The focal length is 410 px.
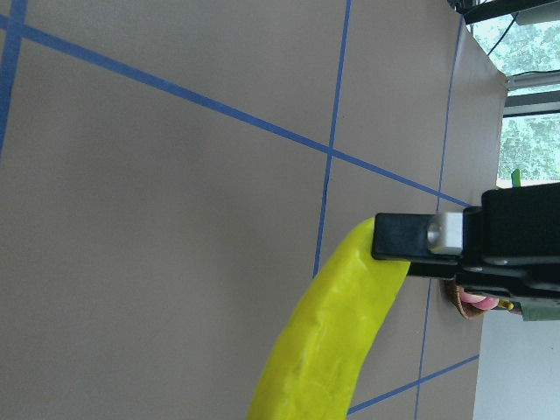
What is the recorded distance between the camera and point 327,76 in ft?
1.852

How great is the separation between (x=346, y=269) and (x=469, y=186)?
36.45 inches

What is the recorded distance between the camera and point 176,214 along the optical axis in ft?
1.317

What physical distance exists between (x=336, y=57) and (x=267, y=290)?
339 mm

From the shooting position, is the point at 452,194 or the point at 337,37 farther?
the point at 452,194

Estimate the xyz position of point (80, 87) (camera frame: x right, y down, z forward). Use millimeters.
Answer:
(-162, -101, 329)

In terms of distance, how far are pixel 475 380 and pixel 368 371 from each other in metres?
0.605

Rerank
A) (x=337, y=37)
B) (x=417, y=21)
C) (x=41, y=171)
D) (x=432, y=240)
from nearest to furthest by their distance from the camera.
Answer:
1. (x=432, y=240)
2. (x=41, y=171)
3. (x=337, y=37)
4. (x=417, y=21)

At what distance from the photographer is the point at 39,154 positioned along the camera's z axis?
0.311 meters

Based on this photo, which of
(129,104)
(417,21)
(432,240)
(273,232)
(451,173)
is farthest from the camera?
(451,173)

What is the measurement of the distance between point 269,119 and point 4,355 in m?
0.345

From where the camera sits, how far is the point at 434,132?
0.829 meters

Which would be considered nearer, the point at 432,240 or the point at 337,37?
the point at 432,240

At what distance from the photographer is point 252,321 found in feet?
1.596

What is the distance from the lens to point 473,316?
946mm

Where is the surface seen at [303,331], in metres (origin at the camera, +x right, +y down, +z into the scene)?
(0.010, 0.050, 0.171)

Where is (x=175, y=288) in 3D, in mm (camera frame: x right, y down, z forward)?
(-104, 76, 406)

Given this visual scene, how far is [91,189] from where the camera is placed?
0.340 m

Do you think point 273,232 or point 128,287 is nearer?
point 128,287

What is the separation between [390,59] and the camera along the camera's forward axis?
0.686 metres

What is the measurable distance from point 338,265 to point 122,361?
0.274 metres

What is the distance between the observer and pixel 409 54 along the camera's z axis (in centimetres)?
73.5

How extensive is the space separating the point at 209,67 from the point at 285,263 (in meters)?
0.253
